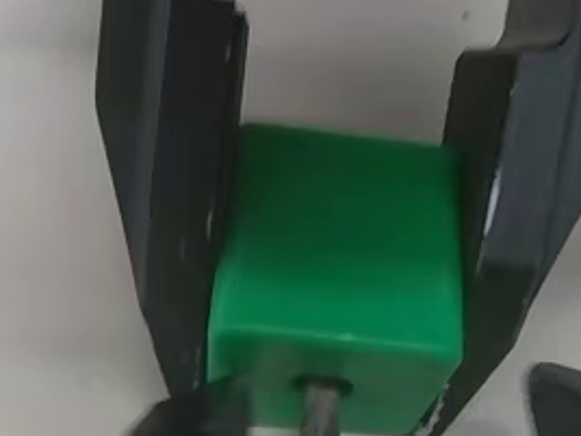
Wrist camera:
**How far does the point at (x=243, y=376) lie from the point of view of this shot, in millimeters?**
~99 mm

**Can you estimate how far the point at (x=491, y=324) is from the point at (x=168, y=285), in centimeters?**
~3.8 cm

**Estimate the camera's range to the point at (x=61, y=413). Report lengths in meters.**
~0.113 m

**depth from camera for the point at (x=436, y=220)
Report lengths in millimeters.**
~100 mm

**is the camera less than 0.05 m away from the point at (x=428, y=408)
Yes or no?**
no

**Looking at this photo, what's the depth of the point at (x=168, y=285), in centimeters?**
~9.8 cm

